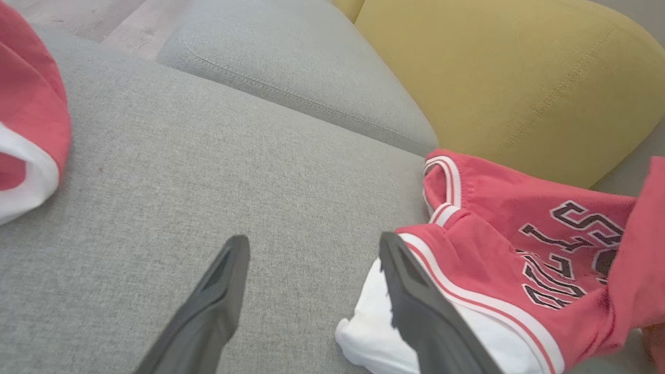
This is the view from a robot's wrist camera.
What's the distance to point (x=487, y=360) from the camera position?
In camera coordinates, point (x=487, y=360) has a depth of 2.5 in.
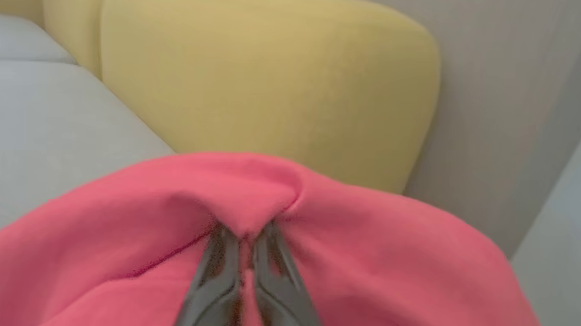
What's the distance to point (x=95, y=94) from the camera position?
In camera coordinates, point (x=95, y=94) has a depth of 39.4 in.
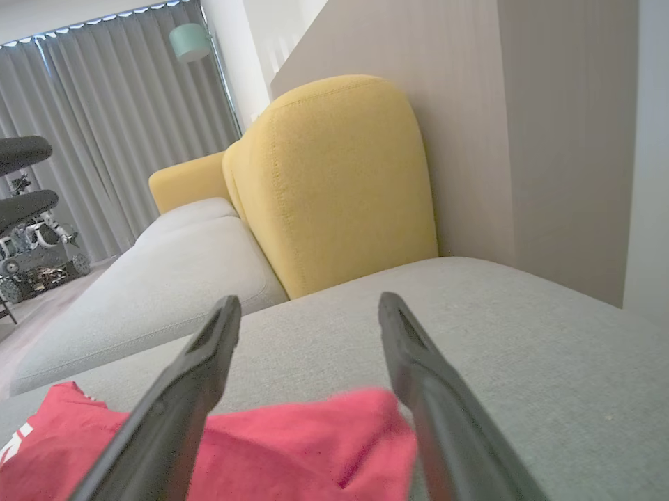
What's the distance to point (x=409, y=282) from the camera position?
In camera coordinates, point (x=409, y=282) has a depth of 19.1 in.
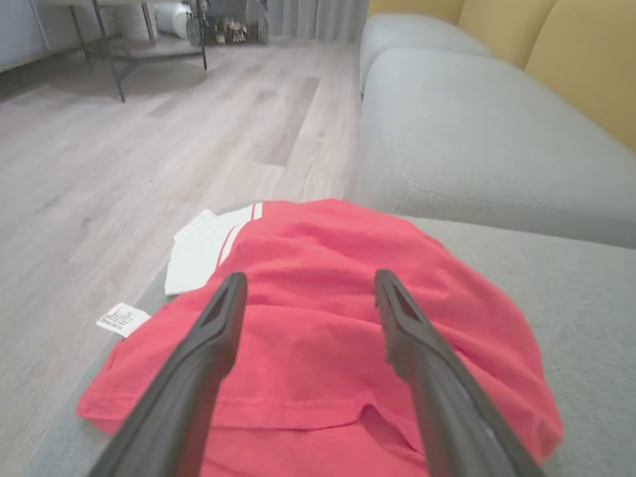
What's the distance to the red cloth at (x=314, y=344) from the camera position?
In camera coordinates, the red cloth at (x=314, y=344) has a depth of 7.7 in.
